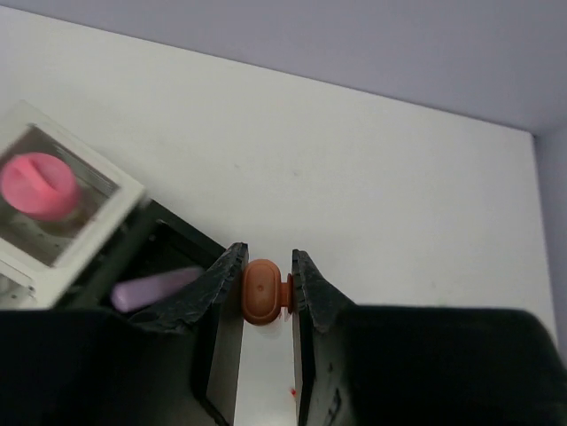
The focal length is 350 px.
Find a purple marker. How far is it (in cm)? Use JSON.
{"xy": [155, 288], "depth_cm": 27.3}
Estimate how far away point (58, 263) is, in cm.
24.0
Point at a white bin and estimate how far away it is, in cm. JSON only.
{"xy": [124, 188], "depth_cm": 26.5}
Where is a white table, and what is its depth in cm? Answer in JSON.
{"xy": [354, 160], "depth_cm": 51.4}
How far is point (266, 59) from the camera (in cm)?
46.7
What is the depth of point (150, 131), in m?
0.407
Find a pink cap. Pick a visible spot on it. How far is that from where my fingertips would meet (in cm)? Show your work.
Where the fingertips would meet: at (269, 255), depth: about 14.9 cm
Pink cap: at (37, 186), depth: about 21.9 cm
Forward = object depth - fingertip depth = 21.9 - 14.9 = 7.0 cm
Right of the fingertips: about -15.1 cm
Down from the fingertips: about -3.5 cm
Distance = sqrt(forward^2 + right^2 + down^2) = sqrt(7.0^2 + (-15.1)^2 + (-3.5)^2) = 17.0 cm
